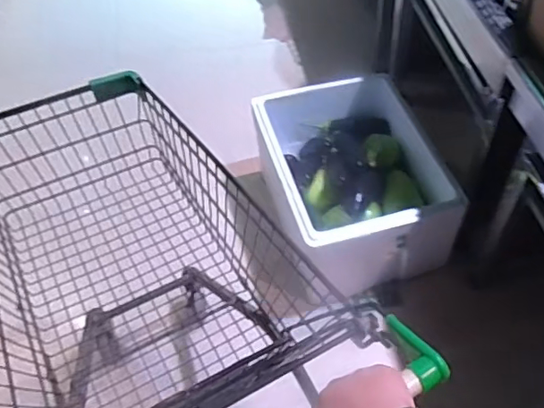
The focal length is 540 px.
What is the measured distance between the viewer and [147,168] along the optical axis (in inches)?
48.73

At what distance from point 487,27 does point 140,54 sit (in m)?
1.79

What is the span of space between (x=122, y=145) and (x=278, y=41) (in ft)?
4.87

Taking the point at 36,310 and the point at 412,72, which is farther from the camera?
the point at 412,72

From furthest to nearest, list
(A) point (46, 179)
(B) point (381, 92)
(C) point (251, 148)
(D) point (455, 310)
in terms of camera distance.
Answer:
1. (C) point (251, 148)
2. (B) point (381, 92)
3. (D) point (455, 310)
4. (A) point (46, 179)

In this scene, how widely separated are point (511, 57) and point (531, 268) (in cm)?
58.0

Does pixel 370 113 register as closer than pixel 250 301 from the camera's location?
No

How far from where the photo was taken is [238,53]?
2478 mm

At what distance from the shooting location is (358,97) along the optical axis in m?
1.75

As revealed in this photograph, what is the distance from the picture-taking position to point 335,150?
1736mm

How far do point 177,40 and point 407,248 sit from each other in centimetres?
164.3

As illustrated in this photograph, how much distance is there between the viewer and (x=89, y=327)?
107.1 cm

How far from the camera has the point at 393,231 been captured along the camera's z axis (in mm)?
1385

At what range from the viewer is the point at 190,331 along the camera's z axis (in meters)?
1.07

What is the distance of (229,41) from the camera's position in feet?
8.33

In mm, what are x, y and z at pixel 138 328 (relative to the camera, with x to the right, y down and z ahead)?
(-253, 243, 1070)

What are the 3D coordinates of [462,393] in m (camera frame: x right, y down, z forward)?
(0.547, 0.546, 1.449)

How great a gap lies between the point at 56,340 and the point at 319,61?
1.67 meters

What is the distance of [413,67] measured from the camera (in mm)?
2199

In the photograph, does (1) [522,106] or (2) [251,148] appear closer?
(1) [522,106]

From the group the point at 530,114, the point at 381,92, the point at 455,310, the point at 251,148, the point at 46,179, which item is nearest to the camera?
the point at 530,114

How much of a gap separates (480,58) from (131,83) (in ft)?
2.50

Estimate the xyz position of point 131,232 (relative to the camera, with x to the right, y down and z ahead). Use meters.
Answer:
(-0.289, 0.063, 1.184)
